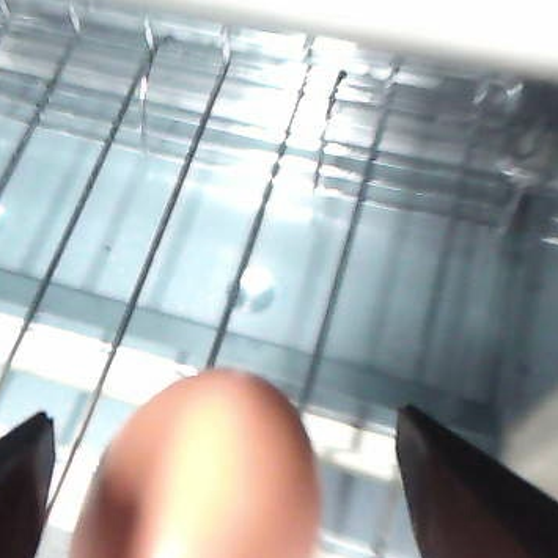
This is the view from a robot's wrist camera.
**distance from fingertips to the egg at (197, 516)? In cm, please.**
1.8 cm.

